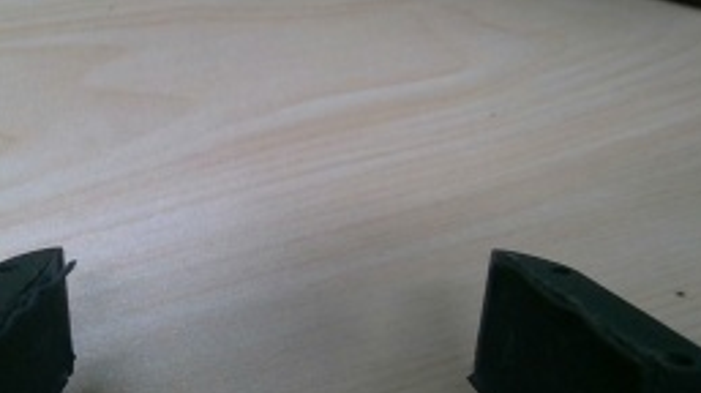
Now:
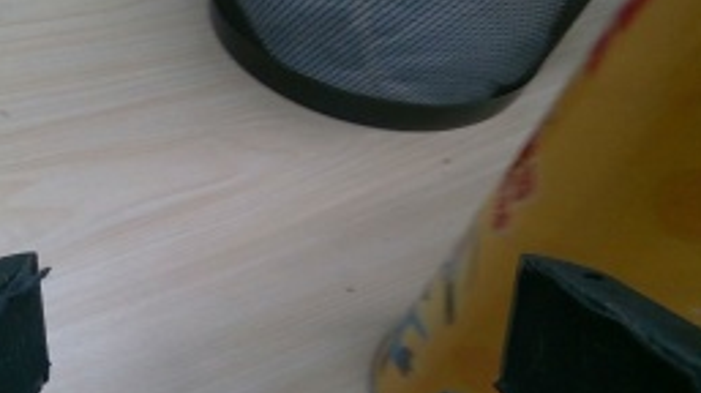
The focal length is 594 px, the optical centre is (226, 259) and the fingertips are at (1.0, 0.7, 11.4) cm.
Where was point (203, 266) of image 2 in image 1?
[410, 219]
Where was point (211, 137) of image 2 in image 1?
[422, 3]
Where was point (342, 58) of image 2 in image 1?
out of view
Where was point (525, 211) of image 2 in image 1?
out of view
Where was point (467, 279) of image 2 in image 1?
out of view
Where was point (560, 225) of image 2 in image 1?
out of view
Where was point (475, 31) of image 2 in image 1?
out of view
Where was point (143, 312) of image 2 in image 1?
[301, 292]
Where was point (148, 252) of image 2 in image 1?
[315, 185]
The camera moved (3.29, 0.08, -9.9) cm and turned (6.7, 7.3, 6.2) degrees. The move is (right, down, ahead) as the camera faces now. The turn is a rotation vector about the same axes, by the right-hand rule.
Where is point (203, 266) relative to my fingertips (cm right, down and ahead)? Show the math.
In image 1: (410, 219)
Lens distortion: small
Corrected for the turn = (410, 219) rotated by (-6.7, -7.3, -6.2) degrees = (328, 274)
Disparity in x = 328 - 203 = 125 px
Pixels from centre = 328 - 226 = 102 px
Depth = (focal length × move right - pixels from centre × move ahead) / disparity = (594 × 3.29 - 102 × (-9.9)) / 125 = (1954.26 - (-1009.8)) / 125 = 2964.06 / 125 = 23.7 cm
Right of the camera = (x - centre x) × depth / focal length = (203 - 226) × 23.7 / 594 = -0.9 cm
Down from the camera = (y - centre y) × depth / focal length = (266 - 259) × 23.7 / 594 = 0.3 cm
From the fingertips = (right, down, depth) - fingertips = (-0.9, 0.3, 23.7) - (1.0, 0.7, 11.4) = (-1.9, -0.4, 12.3) cm
Between the fingers? no
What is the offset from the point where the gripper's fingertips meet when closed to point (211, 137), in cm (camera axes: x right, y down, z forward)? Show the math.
In image 1: (422, 3)
Lens distortion: small
Corrected for the turn = (422, 3) rotated by (-6.7, -7.3, -6.2) degrees = (312, 74)
Disparity in x = 312 - 211 = 101 px
Pixels from centre = 312 - 226 = 86 px
Depth = (focal length × move right - pixels from centre × move ahead) / disparity = (594 × 3.29 - 86 × (-9.9)) / 101 = (1954.26 - (-851.4)) / 101 = 2805.66 / 101 = 27.8 cm
Right of the camera = (x - centre x) × depth / focal length = (211 - 226) × 27.8 / 594 = -0.7 cm
Down from the camera = (y - centre y) × depth / focal length = (137 - 259) × 27.8 / 594 = -5.7 cm
From the fingertips = (right, down, depth) - fingertips = (-0.7, -5.7, 27.8) - (1.0, 0.7, 11.4) = (-1.7, -6.4, 16.4) cm
Between the fingers? no
